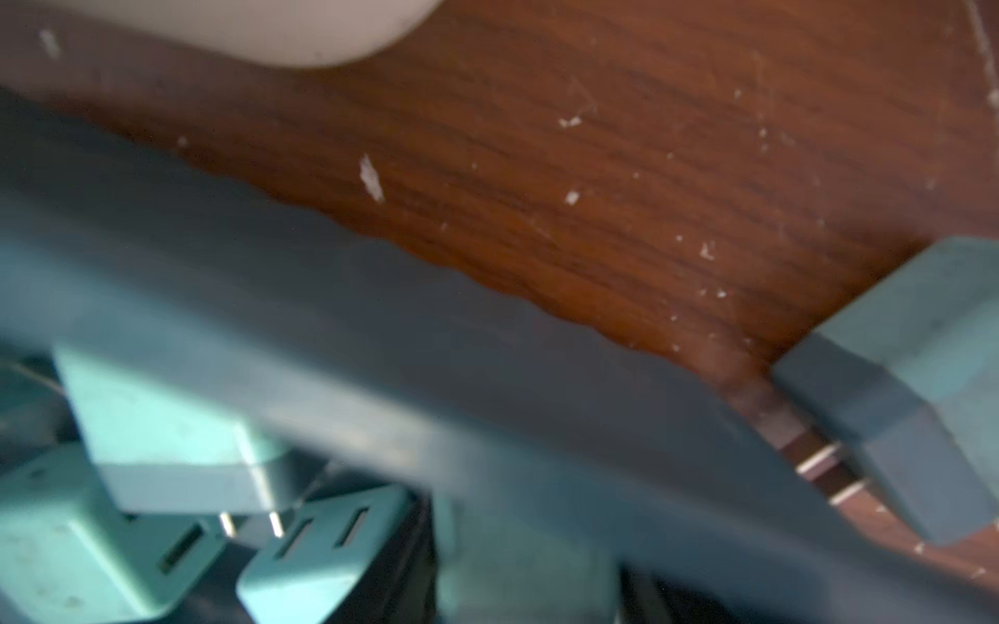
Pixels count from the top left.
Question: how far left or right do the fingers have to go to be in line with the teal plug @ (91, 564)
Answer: 10.1 cm left

